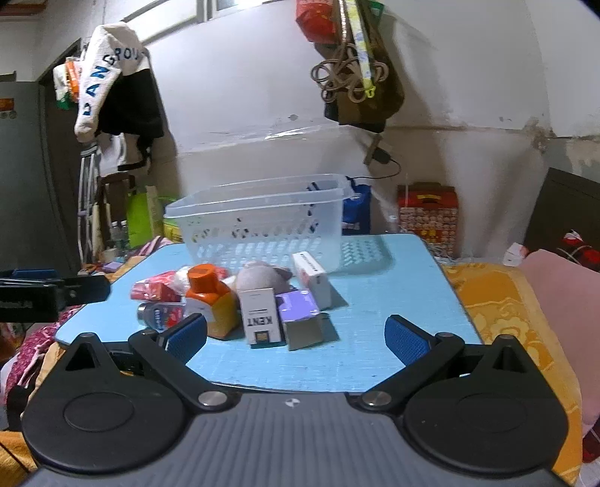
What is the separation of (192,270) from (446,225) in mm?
1028

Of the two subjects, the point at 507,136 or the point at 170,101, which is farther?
the point at 170,101

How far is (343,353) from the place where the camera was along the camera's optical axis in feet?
0.820

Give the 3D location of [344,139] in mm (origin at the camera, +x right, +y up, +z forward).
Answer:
(184, 442, 1036)

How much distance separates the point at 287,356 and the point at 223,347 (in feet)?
0.230

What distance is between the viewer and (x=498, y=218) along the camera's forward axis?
0.975m

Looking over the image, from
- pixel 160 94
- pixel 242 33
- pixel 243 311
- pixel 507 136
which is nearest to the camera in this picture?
pixel 243 311

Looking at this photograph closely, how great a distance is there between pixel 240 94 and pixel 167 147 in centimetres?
46.7

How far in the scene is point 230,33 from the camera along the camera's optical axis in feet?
3.088

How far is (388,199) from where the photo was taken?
3.548 ft

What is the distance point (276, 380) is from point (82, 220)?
1.751m

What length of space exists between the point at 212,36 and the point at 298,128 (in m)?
0.635

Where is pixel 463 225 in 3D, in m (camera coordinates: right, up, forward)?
(0.704, 0.108, 1.035)

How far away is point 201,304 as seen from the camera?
0.268 metres

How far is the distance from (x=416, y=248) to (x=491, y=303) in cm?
34.0

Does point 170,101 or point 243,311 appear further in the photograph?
point 170,101

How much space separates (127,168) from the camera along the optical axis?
1.183 m

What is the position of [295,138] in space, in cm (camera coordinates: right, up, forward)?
(-0.7, 45.7, 107.9)

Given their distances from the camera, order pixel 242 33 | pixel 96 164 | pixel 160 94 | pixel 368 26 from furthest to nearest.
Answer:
pixel 96 164 > pixel 160 94 > pixel 242 33 > pixel 368 26

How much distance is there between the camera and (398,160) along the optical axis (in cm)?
100.9

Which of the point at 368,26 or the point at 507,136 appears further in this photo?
the point at 507,136

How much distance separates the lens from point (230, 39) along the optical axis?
95.4cm

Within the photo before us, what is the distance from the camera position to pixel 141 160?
115.9 centimetres
